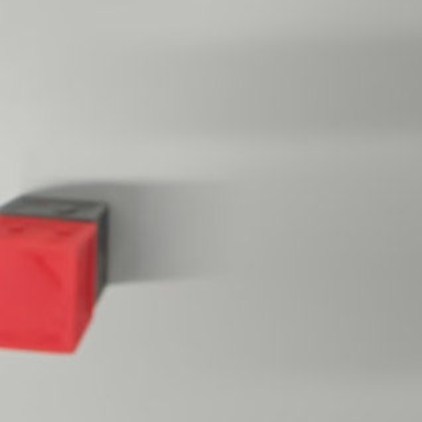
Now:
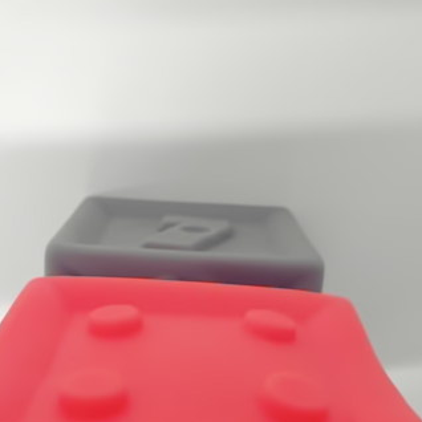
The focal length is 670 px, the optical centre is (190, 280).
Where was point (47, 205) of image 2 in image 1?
[0, 198]
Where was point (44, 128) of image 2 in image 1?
out of view
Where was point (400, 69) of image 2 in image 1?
[150, 142]
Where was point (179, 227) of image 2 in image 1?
[50, 207]
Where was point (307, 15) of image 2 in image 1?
[109, 119]
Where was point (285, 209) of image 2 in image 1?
[106, 201]
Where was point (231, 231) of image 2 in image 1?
[74, 209]
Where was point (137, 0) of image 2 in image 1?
[37, 112]
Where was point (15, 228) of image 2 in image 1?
out of view
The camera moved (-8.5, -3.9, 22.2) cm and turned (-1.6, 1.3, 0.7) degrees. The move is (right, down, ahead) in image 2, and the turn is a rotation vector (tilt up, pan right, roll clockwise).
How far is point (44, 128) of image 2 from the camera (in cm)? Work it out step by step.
In image 1: out of view, so can't triangulate
Depth ~ 17.4 cm
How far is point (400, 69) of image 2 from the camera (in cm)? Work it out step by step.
In image 1: (150, 142)
Lens distortion: small
Without the rotation = (150, 142) rotated by (1.6, -1.3, -0.7) degrees = (133, 123)
Disparity in x = 133 - 400 = -267 px
Pixels from centre = 133 - 190 = -57 px
Depth = (focal length * move right - pixels from centre * move ahead) / disparity = (670 * (-8.5) - (-57) * 22.2) / (-267) = (-5695 - (-1265.4)) / (-267) = -4429.6 / (-267) = 16.6 cm
